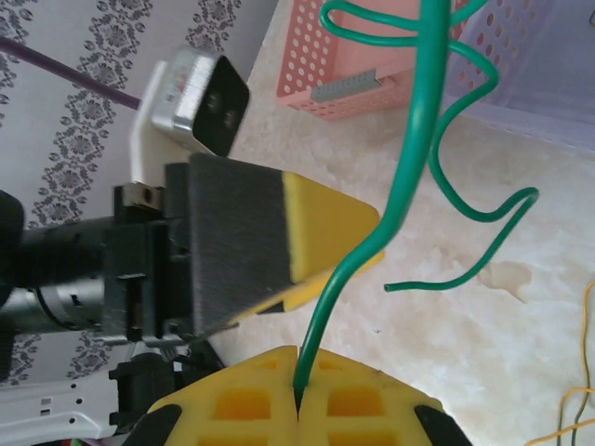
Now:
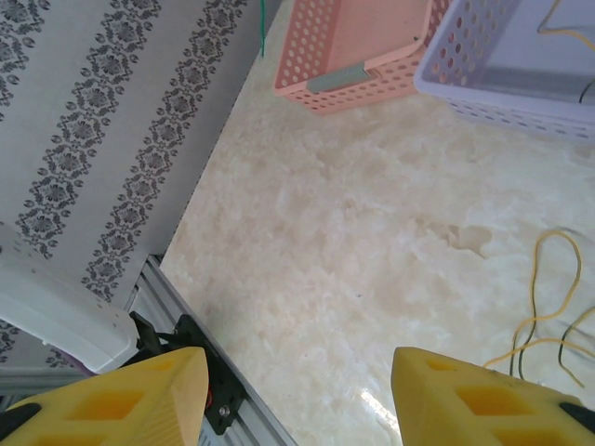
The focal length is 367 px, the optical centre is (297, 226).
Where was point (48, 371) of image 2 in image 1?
hidden
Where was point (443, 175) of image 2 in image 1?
[472, 197]
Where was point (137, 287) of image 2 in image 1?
hidden
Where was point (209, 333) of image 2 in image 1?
[222, 354]
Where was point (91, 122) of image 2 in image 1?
[89, 136]
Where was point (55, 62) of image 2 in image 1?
[44, 77]
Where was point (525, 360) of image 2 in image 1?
[577, 431]
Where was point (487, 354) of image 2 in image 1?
[528, 418]
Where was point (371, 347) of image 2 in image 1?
hidden
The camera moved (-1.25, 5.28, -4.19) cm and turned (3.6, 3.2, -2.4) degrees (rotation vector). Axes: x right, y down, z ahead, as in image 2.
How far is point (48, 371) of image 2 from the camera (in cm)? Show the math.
In image 1: hidden, so can't triangulate
Depth by eye ≈ 72.1 cm
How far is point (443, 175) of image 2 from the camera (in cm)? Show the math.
In image 1: (472, 197)
Lens distortion: small
Corrected for the turn = (472, 197) rotated by (-3.6, -3.2, 2.4) degrees = (448, 227)
Shift in y = 227 - 175 = 52 px
Pixels from centre = 227 - 226 = 1 px
Depth = (focal length × move down - pixels from centre × move ahead) / shift = (367 × 5.28 - 1 × (-4.19)) / 52 = (1937.76 - (-4.19)) / 52 = 1941.95 / 52 = 37.3 cm
